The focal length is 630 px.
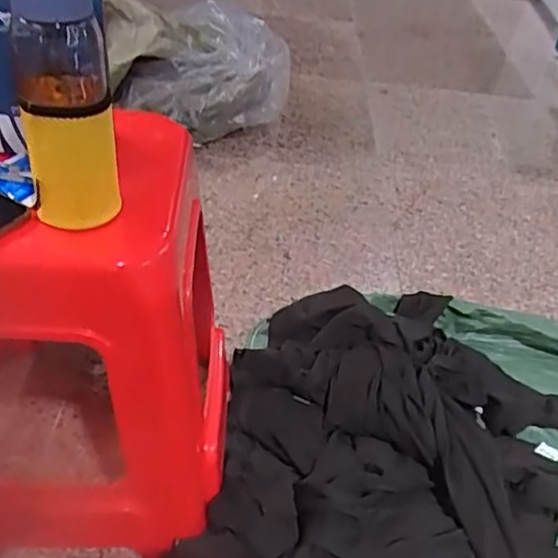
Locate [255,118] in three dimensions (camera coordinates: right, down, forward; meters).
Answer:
(-0.056, -0.387, 1.540)

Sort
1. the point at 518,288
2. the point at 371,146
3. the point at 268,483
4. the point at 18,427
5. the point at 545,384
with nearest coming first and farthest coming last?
the point at 268,483
the point at 18,427
the point at 545,384
the point at 518,288
the point at 371,146

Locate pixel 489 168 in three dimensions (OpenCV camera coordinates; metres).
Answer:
(0.548, -0.288, 1.644)

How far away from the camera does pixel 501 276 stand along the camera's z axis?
1354 mm

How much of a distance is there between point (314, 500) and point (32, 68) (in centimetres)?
59.6

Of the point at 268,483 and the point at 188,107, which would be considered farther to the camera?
the point at 188,107

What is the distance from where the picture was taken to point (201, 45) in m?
1.38

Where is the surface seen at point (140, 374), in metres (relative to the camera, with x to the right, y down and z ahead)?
(-0.131, 0.090, 0.602)

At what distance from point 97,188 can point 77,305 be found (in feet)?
0.35

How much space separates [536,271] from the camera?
1366mm

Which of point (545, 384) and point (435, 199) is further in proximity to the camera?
point (435, 199)

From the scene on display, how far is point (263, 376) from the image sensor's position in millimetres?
1027

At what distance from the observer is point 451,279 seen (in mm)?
1339

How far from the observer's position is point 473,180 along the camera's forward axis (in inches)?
63.33

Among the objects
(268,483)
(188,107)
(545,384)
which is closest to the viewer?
(268,483)

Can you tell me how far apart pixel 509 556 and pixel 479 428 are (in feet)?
0.74

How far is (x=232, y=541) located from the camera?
0.76 m

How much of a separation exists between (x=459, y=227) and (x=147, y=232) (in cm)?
104.0

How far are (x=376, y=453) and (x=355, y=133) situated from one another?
0.98 meters

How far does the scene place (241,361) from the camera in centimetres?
103.9

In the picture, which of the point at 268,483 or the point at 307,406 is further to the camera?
the point at 307,406

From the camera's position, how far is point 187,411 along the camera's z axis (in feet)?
2.18

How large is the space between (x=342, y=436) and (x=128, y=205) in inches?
20.62
